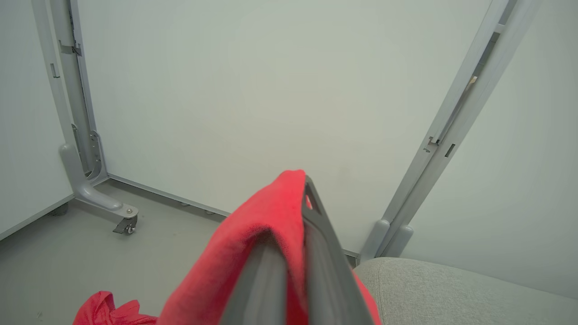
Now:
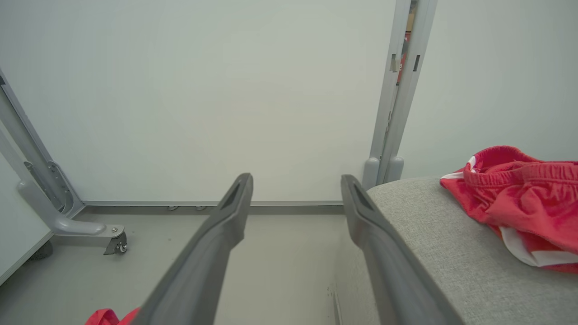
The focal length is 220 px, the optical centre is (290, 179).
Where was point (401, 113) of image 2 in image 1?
[423, 189]
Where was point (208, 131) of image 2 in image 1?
[243, 151]
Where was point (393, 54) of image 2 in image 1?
[431, 137]
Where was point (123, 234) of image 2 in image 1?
[135, 216]
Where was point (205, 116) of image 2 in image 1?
[245, 138]
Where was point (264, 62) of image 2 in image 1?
[312, 110]
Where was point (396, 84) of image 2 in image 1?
[426, 162]
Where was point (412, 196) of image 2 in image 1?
[414, 282]
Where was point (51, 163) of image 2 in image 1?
[93, 132]
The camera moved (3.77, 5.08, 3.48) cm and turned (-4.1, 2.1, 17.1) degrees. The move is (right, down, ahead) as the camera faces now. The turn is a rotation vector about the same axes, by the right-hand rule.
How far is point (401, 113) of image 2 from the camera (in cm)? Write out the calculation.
In image 1: (423, 189)
Lens distortion: small
Corrected for the turn = (423, 189) rotated by (4.1, -2.1, -17.1) degrees = (408, 136)
Shift in y = 136 - 113 = 23 px
Pixels from centre = 136 - 179 = -43 px
Depth = (focal length * move down - pixels from centre * move ahead) / shift = (220 * 5.08 - (-43) * 3.48) / 23 = (1117.6 - (-149.64)) / 23 = 1267.24 / 23 = 55.1 cm
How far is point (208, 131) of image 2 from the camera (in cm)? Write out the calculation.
In image 1: (243, 151)
Lens distortion: small
Corrected for the turn = (243, 151) rotated by (4.1, -2.1, -17.1) degrees = (225, 151)
Shift in y = 151 - 131 = 20 px
Pixels from centre = 151 - 179 = -28 px
Depth = (focal length * move down - pixels from centre * move ahead) / shift = (220 * 5.08 - (-28) * 3.48) / 20 = (1117.6 - (-97.44)) / 20 = 1215.04 / 20 = 60.8 cm
